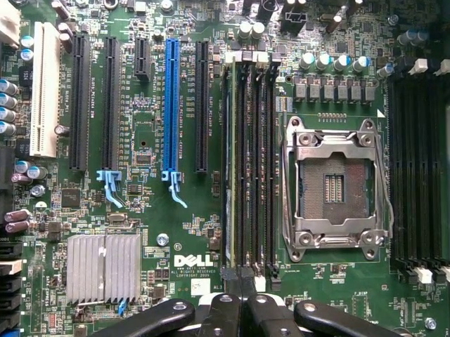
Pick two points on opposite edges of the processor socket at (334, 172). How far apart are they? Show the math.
True span: about 8.4 cm
Opposite edges: (333, 131), (336, 248)
Apparent span = sqrt((336 - 333)^2 + (248 - 131)^2) = 117 px
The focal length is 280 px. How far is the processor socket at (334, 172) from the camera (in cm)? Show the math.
Distance = focal length * true span / apparent span = 280 * 8.4 / 117 = 20.1 cm
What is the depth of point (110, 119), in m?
0.188
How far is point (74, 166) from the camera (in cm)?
18.3
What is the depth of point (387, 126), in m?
0.210
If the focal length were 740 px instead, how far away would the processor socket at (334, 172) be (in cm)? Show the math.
Distance = focal length * true span / apparent span = 740 * 8.4 / 117 = 53.1 cm
